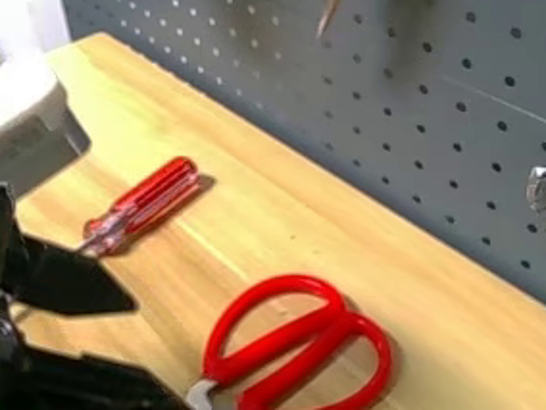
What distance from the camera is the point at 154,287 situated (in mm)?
427

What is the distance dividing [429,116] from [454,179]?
0.121ft

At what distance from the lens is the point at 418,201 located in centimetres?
45.6

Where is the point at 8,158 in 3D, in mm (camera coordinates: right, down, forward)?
(-82, -14, 231)

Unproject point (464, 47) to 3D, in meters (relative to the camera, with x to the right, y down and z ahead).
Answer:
(0.093, -0.077, 0.375)

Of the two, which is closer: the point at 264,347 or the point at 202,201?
the point at 264,347

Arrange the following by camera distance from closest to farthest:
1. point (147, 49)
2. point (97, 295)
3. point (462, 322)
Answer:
point (97, 295) → point (462, 322) → point (147, 49)

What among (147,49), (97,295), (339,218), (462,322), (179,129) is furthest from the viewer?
(147,49)

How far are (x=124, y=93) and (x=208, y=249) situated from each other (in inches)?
7.86

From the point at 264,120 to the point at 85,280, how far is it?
0.266m

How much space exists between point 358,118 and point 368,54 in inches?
1.80

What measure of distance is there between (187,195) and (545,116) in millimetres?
221

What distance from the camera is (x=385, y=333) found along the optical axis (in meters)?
0.389

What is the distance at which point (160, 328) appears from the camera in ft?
1.324

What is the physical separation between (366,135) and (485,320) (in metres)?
0.136

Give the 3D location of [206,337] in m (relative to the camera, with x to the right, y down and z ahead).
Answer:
(-0.035, 0.068, 0.395)

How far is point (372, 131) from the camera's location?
464 millimetres

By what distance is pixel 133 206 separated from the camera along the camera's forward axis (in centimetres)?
46.1

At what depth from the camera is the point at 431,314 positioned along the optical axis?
1.300ft

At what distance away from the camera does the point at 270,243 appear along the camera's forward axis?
0.445 meters

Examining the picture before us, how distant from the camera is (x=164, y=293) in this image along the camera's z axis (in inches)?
16.62
